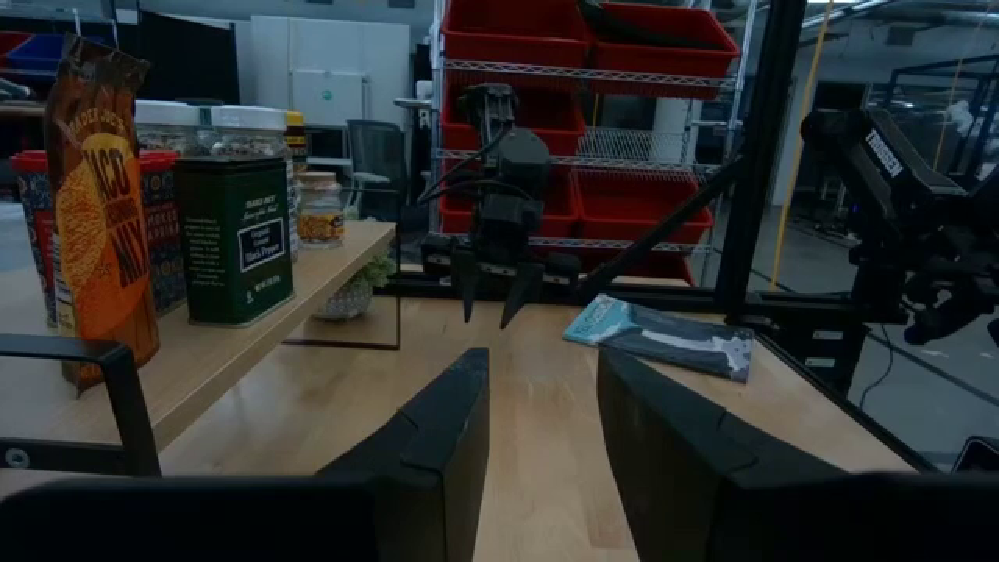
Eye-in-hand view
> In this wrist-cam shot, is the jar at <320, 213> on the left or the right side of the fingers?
left
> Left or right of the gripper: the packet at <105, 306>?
left
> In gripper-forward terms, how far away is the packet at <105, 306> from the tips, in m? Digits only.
0.078
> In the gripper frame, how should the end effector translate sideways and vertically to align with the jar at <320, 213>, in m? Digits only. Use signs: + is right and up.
(-0.158, -0.027)
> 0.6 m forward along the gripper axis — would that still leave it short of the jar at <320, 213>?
No.
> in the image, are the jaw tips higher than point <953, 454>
Yes.
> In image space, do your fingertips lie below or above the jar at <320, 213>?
Below.
